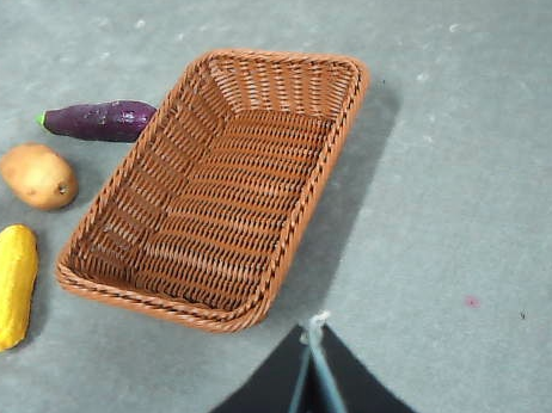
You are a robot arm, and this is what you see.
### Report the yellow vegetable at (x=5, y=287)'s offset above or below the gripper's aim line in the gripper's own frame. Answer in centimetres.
down by 14.4 cm

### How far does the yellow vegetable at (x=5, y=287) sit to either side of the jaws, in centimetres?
left by 27.1 cm

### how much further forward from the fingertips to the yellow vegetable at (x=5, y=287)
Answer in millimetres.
308 mm

